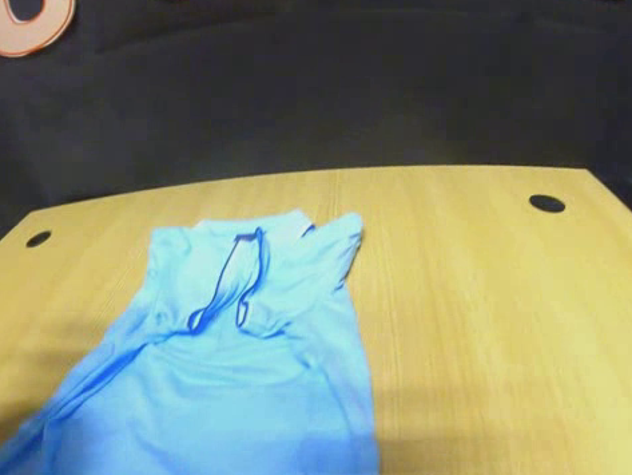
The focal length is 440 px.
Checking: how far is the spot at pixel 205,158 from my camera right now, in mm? 688
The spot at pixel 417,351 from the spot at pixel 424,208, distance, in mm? 269
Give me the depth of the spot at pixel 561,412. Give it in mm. 248
